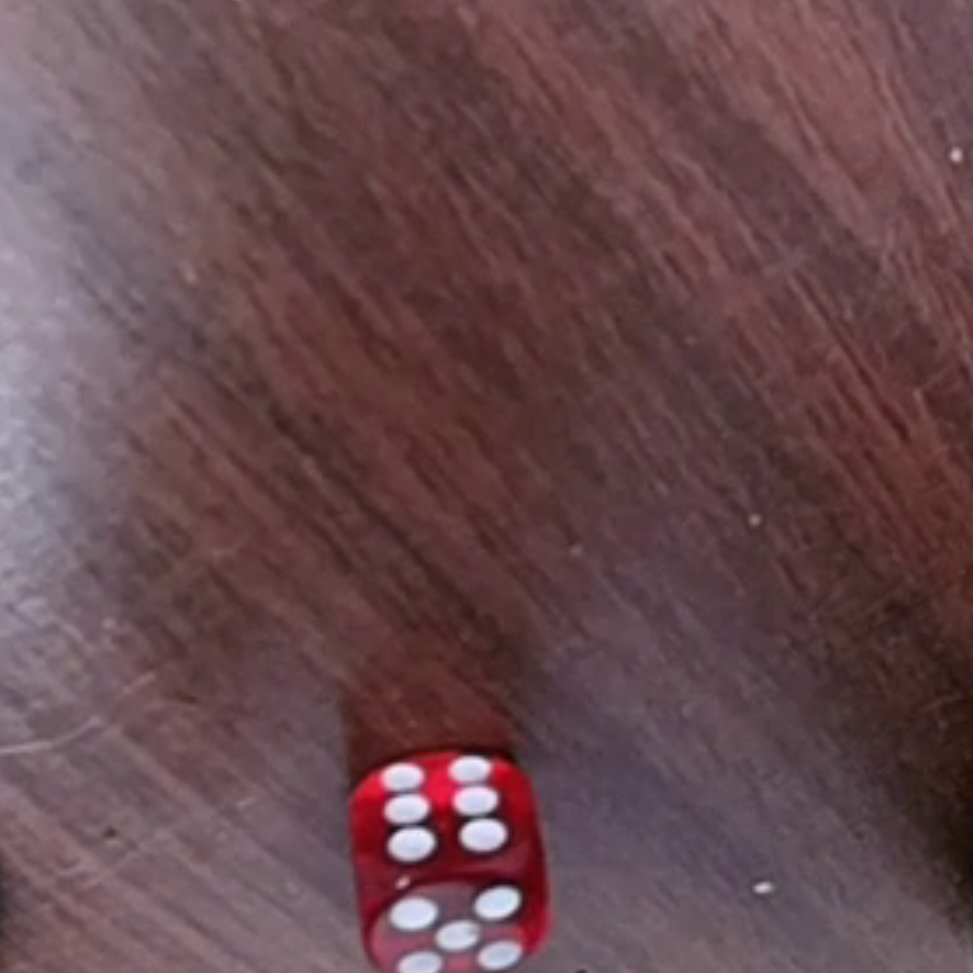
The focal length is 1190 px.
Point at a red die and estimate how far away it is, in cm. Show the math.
Location: (442, 827)
Edges: (358, 875), (539, 854)
Apparent size = sqrt((539 - 358)^2 + (875 - 854)^2) = 182 px
Real size: about 1.5 cm
Distance = focal length * real size / apparent size = 1190 * 1.5 / 182 = 9.8 cm
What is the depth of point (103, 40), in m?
0.08
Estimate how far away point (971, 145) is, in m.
0.09
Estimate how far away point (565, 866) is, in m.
0.11
